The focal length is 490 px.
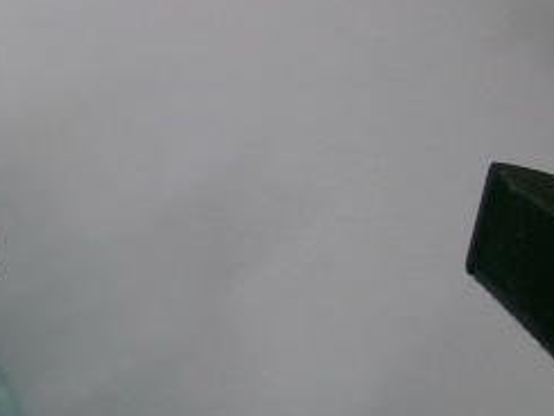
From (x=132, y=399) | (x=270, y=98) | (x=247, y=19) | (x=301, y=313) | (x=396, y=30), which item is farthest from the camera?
(x=396, y=30)

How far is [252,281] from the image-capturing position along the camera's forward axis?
0.688 feet

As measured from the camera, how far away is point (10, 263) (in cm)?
18.4

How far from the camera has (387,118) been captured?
0.272 m

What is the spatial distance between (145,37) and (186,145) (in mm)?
75

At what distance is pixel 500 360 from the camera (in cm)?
22.4

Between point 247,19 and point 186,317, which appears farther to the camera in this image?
point 247,19

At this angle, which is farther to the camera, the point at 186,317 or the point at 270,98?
the point at 270,98

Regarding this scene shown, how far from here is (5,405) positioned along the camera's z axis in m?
0.159

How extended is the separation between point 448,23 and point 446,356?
0.682ft

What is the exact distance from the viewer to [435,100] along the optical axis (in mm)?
287

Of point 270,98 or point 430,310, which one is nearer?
point 430,310

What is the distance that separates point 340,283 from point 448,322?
4.9 centimetres

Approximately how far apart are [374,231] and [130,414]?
133 mm

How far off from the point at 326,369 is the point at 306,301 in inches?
1.09

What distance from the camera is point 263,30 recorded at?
0.283 meters

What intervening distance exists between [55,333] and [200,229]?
0.239 ft

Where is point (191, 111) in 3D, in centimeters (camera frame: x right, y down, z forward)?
(-4.3, -4.8, 24.2)

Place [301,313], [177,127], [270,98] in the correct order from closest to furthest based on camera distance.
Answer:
[301,313]
[177,127]
[270,98]

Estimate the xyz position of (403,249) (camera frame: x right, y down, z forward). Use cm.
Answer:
(5.7, 1.9, 23.8)

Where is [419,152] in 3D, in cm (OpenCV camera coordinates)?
(7.2, -2.9, 26.7)

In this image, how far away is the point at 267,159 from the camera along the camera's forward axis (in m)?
0.240

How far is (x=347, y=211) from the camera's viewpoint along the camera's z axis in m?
0.239
